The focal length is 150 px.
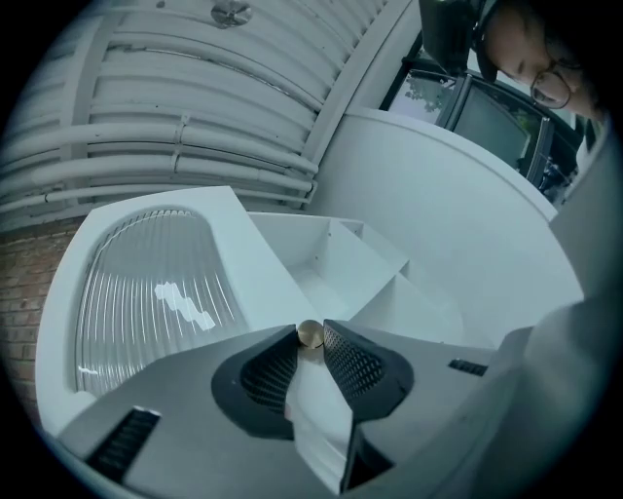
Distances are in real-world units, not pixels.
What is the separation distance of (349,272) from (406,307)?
23.6 cm

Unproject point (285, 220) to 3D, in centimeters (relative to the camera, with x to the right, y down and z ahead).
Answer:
(-8.1, -8.7, 44.3)

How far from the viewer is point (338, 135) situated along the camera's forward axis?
116.0 cm

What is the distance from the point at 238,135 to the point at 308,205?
891 millimetres

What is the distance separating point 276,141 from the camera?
1141 mm

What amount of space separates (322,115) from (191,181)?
4.202 feet

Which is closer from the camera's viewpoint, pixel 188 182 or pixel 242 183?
pixel 188 182

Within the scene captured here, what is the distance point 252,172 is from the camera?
0.82 m

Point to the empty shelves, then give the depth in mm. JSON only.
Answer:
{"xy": [330, 258], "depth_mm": 607}

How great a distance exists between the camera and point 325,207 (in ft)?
4.40

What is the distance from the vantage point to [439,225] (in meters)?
0.74

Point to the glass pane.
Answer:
(147,293)

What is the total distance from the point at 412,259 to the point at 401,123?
1.01 metres

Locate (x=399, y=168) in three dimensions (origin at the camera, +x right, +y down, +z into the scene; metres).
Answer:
(0.614, -0.569, 0.868)

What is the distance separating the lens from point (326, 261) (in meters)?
0.62

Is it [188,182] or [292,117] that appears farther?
[292,117]

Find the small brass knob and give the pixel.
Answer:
(310, 334)

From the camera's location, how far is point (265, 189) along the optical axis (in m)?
1.02

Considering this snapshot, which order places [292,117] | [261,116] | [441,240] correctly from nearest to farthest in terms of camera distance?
1. [441,240]
2. [261,116]
3. [292,117]

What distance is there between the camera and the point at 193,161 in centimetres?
57.6
